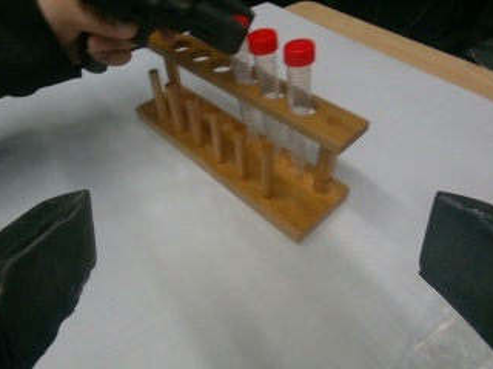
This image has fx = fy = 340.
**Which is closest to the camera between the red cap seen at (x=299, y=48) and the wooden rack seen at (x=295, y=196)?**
the red cap

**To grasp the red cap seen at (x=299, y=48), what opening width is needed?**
approximately 0.7 inches

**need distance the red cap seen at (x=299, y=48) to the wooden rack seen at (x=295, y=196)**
approximately 4.7 inches

